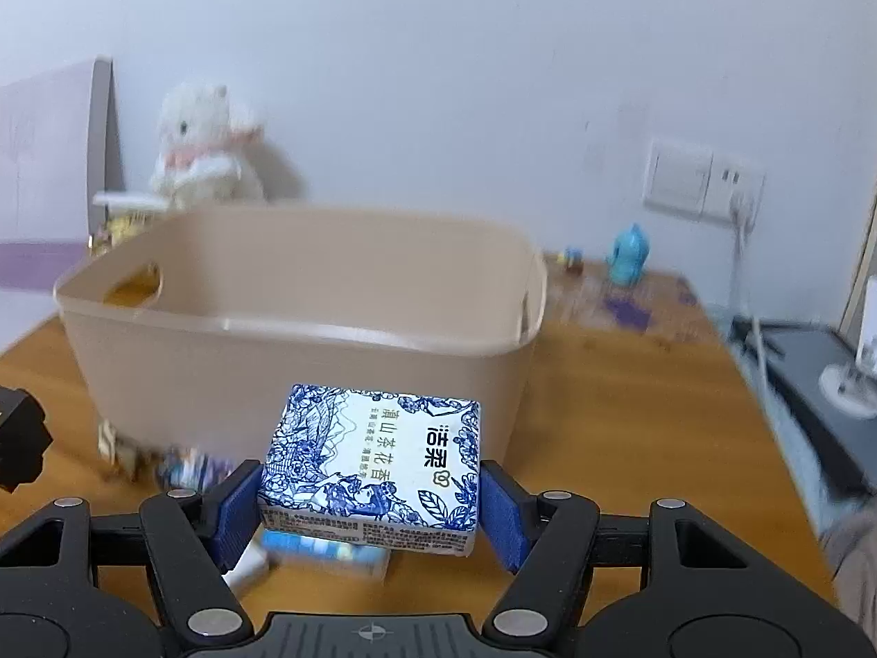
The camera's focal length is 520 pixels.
is a 0.042 m opening between the fingers wide enough for the blue-and-white tissue pack? Write 1 for yes and 0 for no.
0
To get to the beige bin located at (268, 299), what vertical direction in the photo does the blue-and-white tissue pack need to move in?
Up.
In comparison to the beige bin located at (268, 299), how is the blue-and-white tissue pack placed relative to the camera: farther or closer?
Closer.
